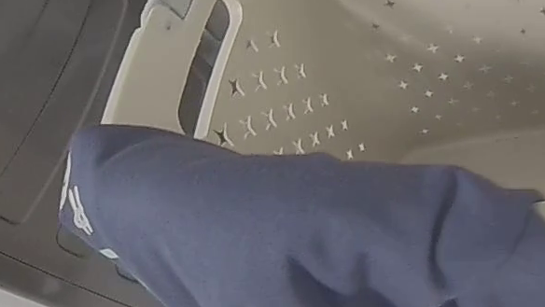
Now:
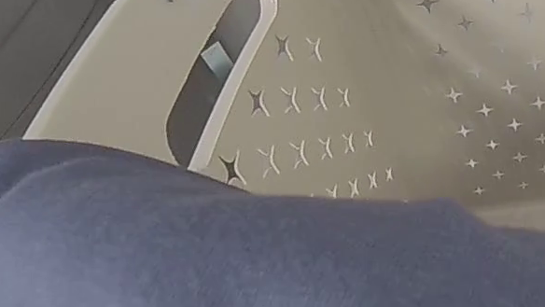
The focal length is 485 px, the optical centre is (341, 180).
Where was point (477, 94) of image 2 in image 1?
[409, 56]
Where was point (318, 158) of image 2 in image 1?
[284, 120]
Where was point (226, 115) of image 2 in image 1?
[214, 99]
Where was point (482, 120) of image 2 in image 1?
[416, 76]
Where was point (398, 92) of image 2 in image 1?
[344, 61]
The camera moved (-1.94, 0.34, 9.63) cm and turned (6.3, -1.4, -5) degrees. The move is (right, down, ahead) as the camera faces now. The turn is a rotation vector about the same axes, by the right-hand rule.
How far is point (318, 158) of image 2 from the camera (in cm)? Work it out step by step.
Same point in image 1: (284, 120)
Lens distortion: small
Corrected for the turn = (284, 120) rotated by (-6.3, 1.4, 5) degrees = (299, 169)
Disparity in x = 299 - 318 = -19 px
Pixels from centre = 299 - 341 = -42 px
Depth = (focal length * move right - pixels from centre * move ahead) / disparity = (485 * (-1.94) - (-42) * 9.63) / (-19) = (-940.9 - (-404.46)) / (-19) = -536.44 / (-19) = 28.2 cm
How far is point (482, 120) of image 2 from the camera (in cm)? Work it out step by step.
Same point in image 1: (416, 76)
Lens distortion: small
Corrected for the turn = (416, 76) rotated by (-6.3, 1.4, 5) degrees = (433, 138)
Disparity in x = 433 - 482 = -49 px
Pixels from centre = 433 - 341 = 92 px
Depth = (focal length * move right - pixels from centre * move ahead) / disparity = (485 * (-1.94) - 92 * 9.63) / (-49) = (-940.9 - 885.96) / (-49) = -1826.86 / (-49) = 37.3 cm
